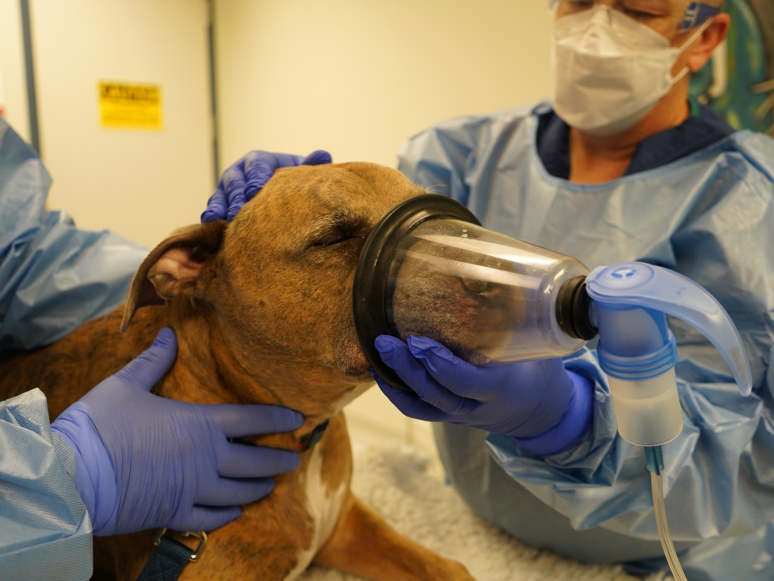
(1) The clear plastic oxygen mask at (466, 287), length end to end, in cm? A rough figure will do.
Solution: ~16 centimetres
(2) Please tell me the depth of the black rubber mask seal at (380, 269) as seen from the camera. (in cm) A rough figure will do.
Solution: ~56 centimetres
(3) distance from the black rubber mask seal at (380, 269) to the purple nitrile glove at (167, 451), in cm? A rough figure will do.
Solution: ~23 centimetres
